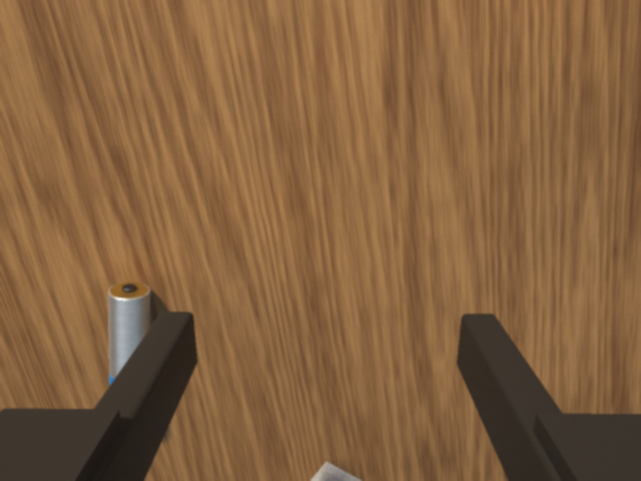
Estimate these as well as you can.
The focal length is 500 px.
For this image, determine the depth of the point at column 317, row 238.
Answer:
about 17.6 centimeters
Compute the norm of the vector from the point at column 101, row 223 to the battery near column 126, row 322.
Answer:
about 3.6 centimeters
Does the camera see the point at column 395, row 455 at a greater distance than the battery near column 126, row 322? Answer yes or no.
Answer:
yes
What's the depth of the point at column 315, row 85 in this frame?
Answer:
about 15.9 centimeters
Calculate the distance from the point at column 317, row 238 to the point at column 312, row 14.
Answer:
about 7.3 centimeters
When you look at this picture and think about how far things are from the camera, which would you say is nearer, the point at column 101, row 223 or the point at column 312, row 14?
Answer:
the point at column 312, row 14
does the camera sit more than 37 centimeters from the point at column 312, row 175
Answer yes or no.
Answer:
no
